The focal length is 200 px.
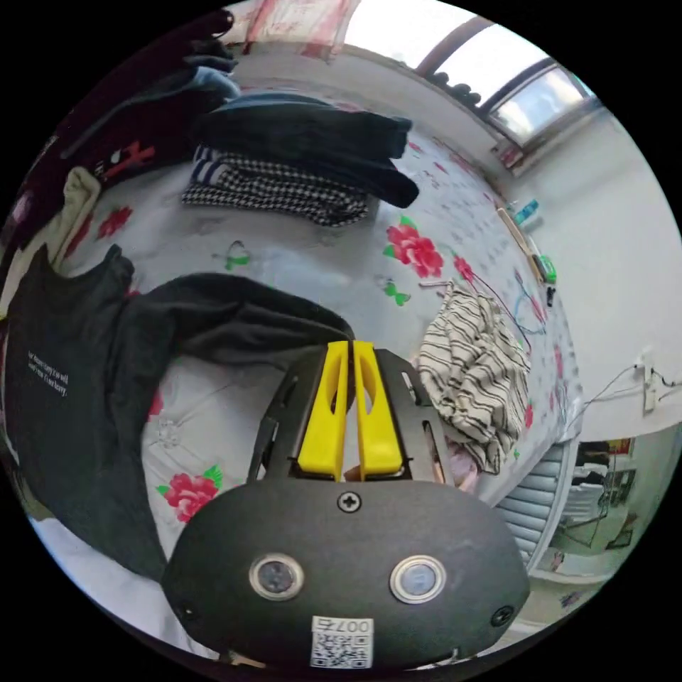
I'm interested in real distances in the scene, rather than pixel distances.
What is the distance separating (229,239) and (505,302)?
0.697m

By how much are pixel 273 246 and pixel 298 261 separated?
4.5 centimetres

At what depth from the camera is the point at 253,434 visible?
0.202 meters

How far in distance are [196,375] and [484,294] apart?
2.008 feet

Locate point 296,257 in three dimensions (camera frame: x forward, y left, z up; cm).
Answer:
(26.7, 6.5, 12.9)

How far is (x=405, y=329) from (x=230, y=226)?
1.035ft

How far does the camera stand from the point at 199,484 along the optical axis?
0.535 ft

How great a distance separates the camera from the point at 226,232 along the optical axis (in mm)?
238

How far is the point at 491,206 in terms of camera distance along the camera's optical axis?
28.13 inches

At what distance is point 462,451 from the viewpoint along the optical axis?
0.832 feet

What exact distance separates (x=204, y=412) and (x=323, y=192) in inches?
12.86

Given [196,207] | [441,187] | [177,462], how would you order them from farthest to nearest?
[441,187] > [196,207] > [177,462]

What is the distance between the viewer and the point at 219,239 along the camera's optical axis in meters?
0.232

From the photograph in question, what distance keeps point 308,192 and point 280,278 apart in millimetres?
136

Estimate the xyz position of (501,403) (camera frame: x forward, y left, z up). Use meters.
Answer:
(0.237, -0.242, -0.085)

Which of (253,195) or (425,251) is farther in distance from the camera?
(425,251)

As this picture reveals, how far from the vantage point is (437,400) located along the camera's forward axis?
0.758ft

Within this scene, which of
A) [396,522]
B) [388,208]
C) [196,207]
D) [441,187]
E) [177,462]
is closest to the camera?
[396,522]

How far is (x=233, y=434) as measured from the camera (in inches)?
7.61

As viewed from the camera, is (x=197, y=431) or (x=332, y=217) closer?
(x=197, y=431)

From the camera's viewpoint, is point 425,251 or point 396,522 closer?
point 396,522

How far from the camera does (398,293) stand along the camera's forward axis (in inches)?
12.48

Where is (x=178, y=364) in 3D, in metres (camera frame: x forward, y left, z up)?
(0.186, 0.189, -0.020)
